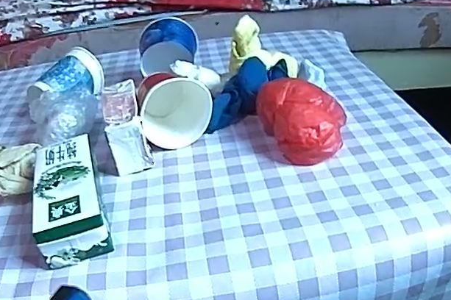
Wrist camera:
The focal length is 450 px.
1. Which way across the photo must the white paper cup @ [174, 106] be dragged so that it reaches the red plastic bag @ [305, 120]? Answer right or left.
right
2. Compared with the blue cloth @ [236, 100], is the red plastic bag @ [305, 120] on the right or the left in the picture?
right
3. With the gripper camera view in mind, would the white paper cup @ [174, 106] be narrower than 4 centimeters?
no
